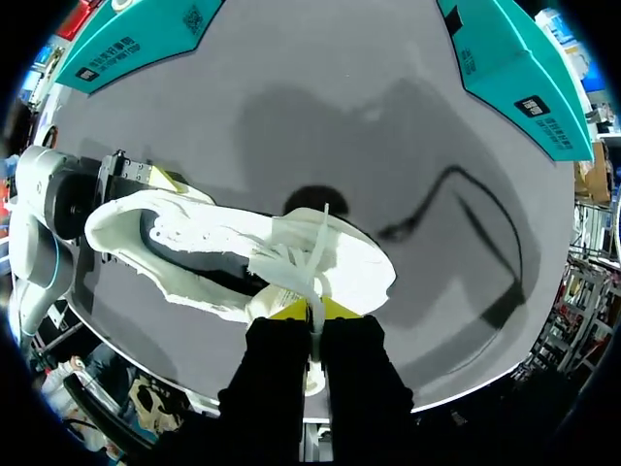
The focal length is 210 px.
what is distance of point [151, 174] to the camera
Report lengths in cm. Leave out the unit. 15.6
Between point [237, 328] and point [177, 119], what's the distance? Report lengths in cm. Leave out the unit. 28.6
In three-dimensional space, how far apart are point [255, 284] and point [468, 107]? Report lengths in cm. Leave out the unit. 37.2
